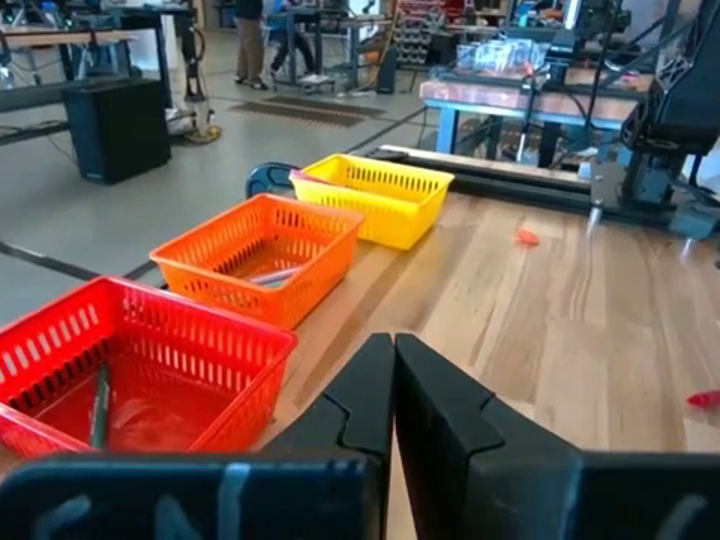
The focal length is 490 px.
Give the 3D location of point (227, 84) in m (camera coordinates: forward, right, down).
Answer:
(5.427, -1.485, -2.072)

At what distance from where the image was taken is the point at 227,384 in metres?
0.302

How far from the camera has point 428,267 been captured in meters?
0.468

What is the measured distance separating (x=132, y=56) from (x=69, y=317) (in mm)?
4191

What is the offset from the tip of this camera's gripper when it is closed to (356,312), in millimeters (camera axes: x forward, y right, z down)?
(288, -12, 15)

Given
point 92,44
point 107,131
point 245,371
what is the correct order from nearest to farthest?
point 245,371 < point 107,131 < point 92,44

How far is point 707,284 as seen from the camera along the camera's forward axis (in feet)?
1.510

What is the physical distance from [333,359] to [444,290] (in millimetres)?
136

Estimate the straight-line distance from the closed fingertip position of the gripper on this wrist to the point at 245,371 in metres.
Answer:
0.204

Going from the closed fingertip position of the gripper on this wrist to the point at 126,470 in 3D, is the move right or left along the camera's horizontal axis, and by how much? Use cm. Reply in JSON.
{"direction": "left", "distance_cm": 2.6}

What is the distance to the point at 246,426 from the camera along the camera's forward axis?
0.252 metres

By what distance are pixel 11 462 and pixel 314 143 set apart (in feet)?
12.776

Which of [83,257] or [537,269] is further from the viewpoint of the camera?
[83,257]

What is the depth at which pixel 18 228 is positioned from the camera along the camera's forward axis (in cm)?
247.0

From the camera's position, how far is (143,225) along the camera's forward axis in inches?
99.48

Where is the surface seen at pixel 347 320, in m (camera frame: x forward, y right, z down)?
(0.386, -0.010, 0.040)

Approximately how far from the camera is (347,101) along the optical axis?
5251mm

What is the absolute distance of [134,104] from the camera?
120.36 inches

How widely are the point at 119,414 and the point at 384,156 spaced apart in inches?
21.56

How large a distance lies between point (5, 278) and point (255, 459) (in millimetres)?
2512

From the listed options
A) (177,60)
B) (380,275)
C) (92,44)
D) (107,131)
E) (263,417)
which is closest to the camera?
(263,417)

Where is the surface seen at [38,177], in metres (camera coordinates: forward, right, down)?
(3.100, -2.078, -0.596)

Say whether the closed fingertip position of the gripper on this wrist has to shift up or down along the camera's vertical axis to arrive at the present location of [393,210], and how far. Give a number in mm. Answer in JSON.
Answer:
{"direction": "up", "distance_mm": 78}

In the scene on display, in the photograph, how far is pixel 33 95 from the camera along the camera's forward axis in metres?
3.028

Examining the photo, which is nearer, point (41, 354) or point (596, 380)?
point (41, 354)

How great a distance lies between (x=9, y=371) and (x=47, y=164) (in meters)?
3.727

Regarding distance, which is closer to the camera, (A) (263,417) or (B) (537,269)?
(A) (263,417)
